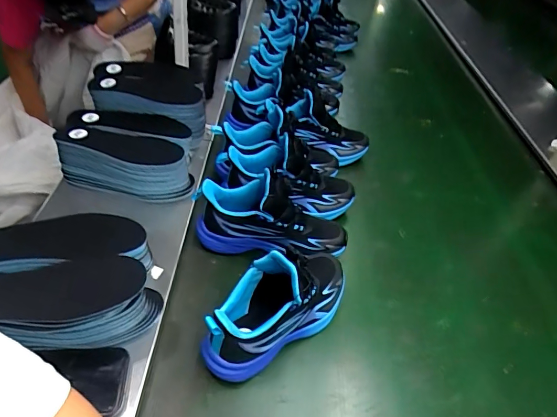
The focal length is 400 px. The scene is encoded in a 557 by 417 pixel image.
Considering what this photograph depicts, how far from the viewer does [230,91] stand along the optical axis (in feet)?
2.81

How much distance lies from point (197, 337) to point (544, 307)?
545mm

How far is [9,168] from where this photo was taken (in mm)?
1029

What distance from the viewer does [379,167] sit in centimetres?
89.5

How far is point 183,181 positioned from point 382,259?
1.206 ft

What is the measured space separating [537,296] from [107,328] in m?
0.65

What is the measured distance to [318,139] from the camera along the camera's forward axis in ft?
2.73

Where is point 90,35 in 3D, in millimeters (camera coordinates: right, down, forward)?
(-491, -454, 1041)

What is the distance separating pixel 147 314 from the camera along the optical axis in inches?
19.88

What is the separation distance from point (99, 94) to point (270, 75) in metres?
0.37

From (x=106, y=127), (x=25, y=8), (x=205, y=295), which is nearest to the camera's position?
(x=205, y=295)

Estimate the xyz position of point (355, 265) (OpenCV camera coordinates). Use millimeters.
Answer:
(130, 96, 669)

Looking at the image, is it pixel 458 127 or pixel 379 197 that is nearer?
pixel 379 197

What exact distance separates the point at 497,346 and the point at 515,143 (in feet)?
2.10

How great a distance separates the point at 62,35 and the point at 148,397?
1.02 m

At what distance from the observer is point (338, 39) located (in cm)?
132.3

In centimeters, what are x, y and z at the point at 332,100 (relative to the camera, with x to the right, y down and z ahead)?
(13.6, -27.2, 99.7)

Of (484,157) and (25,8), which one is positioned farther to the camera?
(484,157)

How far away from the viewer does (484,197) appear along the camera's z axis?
853mm

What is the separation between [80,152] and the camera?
64.6 cm

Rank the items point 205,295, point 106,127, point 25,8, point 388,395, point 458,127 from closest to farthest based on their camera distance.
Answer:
point 388,395, point 205,295, point 106,127, point 25,8, point 458,127

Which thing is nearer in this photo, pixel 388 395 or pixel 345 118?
pixel 388 395

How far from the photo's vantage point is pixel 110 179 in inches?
26.56
